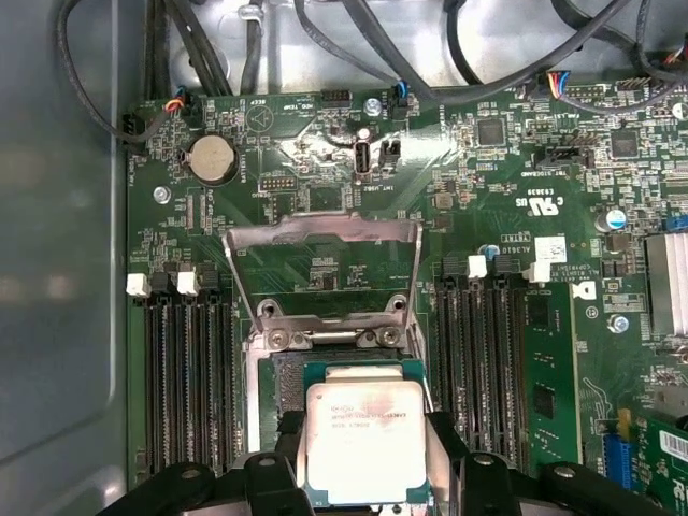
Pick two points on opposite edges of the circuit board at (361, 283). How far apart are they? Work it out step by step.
Real span ≈ 20.6 cm
Endpoints: (153, 289), (646, 277)
Apparent span = sqrt((646 - 153)^2 + (289 - 277)^2) = 493 px
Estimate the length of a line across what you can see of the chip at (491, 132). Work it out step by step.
Real span ≈ 1.2 cm
Endpoints: (477, 132), (504, 132)
Apparent span = 504 - 477 = 27 px
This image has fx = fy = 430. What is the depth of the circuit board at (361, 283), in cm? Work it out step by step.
Depth = focal length * real span / apparent span = 430 * 20.6 / 493 = 18.0 cm
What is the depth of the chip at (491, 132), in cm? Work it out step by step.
Depth = focal length * real span / apparent span = 430 * 1.2 / 27 = 19.1 cm
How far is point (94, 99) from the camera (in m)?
0.170
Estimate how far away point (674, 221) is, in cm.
17.7
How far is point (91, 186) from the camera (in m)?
0.168
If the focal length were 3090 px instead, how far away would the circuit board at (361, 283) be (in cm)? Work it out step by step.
Depth = focal length * real span / apparent span = 3090 * 20.6 / 493 = 129.1 cm
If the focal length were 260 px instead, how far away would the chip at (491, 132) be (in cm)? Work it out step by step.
Depth = focal length * real span / apparent span = 260 * 1.2 / 27 = 11.6 cm
